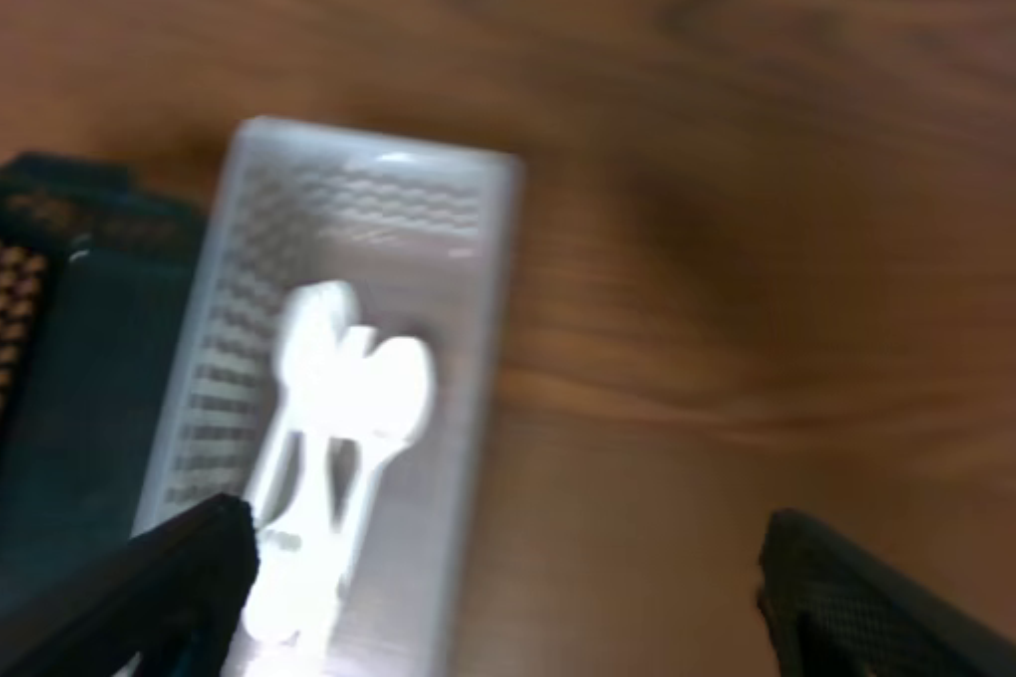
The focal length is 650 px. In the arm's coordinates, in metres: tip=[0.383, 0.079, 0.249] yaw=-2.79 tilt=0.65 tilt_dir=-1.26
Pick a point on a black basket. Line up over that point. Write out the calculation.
Black basket: pixel (24, 345)
Where the gripper would land: (490, 488)
Offset right in the image ≈ -0.247 m
Offset up in the image ≈ 0.071 m
Image right, in the arm's axes = (cos(yaw), sin(yaw)) = (cos(-2.79), sin(-2.79)) = (-0.939, -0.344)
Image up, in the arm's axes = (-sin(yaw), cos(yaw)) = (0.344, -0.939)
Move = offset right × image right + offset up × image up = -0.247 × (-0.939, -0.344) + 0.071 × (0.344, -0.939) = (0.256, 0.018) m
New position = tip + move = (0.383, 0.079) + (0.256, 0.018) = (0.639, 0.097) m
Length of the move = √(0.256² + 0.018²) = 0.257 m
Lined up already (within 0.02 m)? 0.257 ≥ 0.02, so no
